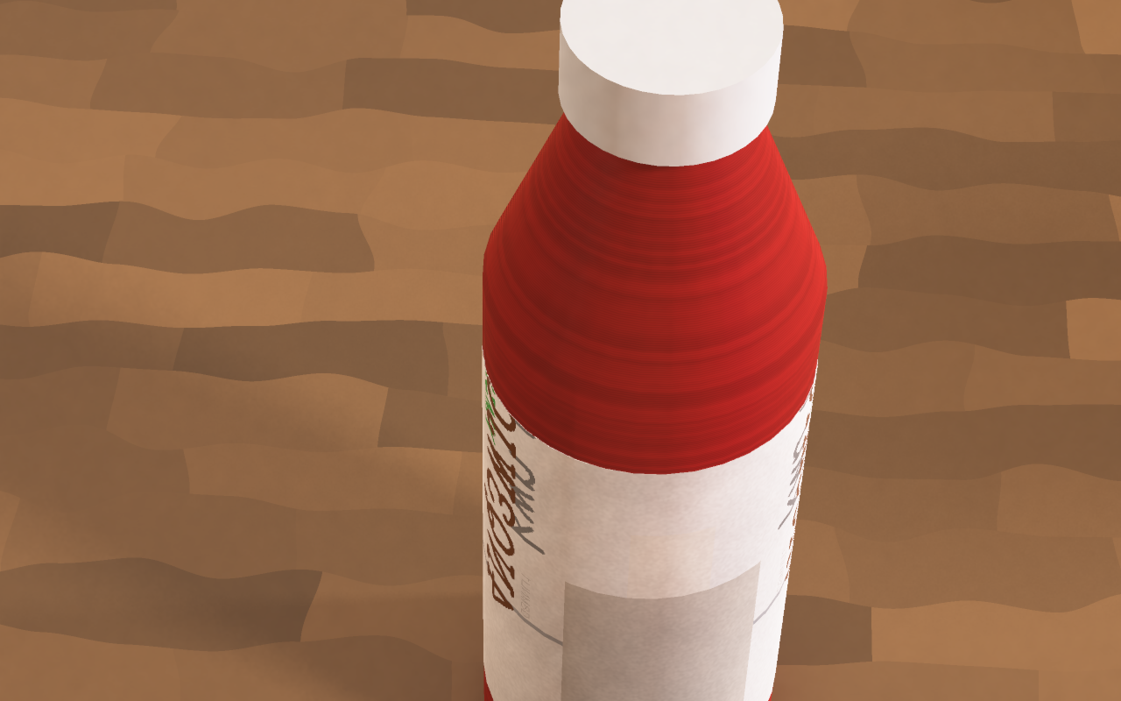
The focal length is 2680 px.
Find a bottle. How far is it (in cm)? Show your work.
Pixel: (648, 368)
Endpoints: (482, 350), (818, 350)
Size in pixels = 818 - 482 = 336 px
True size ≈ 5.0 cm
Depth = focal length * true size / size in pixels = 2680 * 5.0 / 336 = 39.9 cm
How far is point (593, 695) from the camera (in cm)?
43.5
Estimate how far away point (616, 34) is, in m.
0.357
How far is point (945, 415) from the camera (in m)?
0.527
